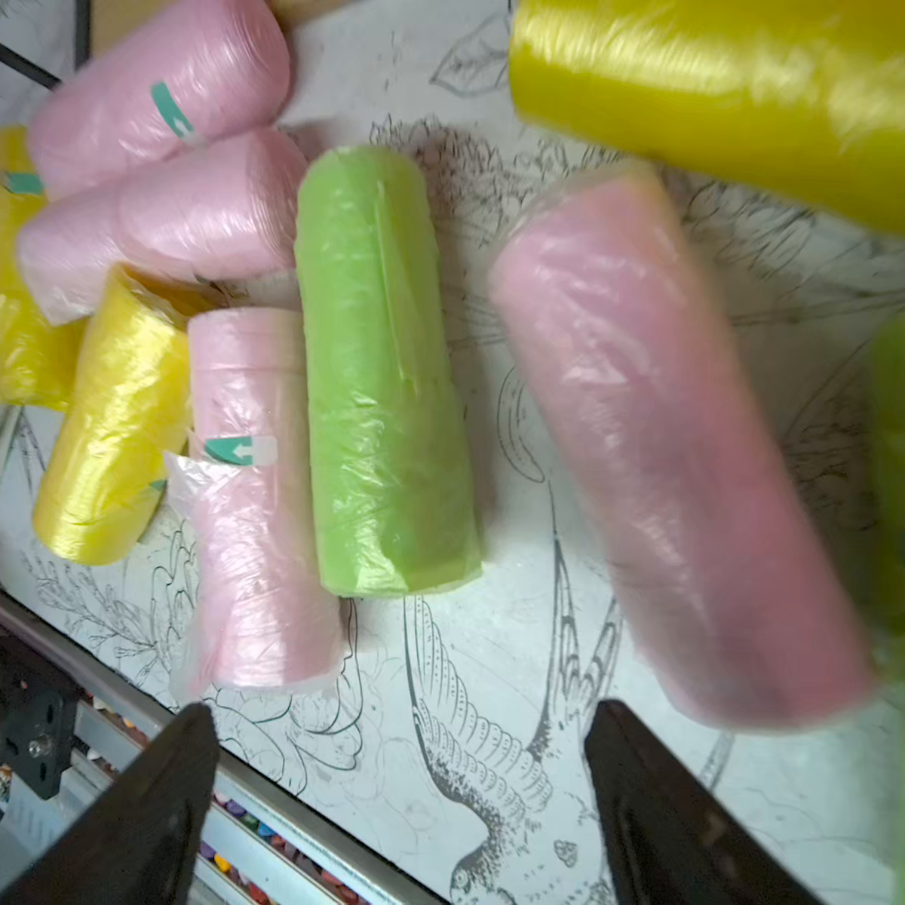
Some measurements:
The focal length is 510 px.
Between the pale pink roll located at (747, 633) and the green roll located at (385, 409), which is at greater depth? the green roll
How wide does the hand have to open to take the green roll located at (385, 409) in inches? 1.9 inches
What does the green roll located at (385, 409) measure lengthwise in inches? 5.3 inches
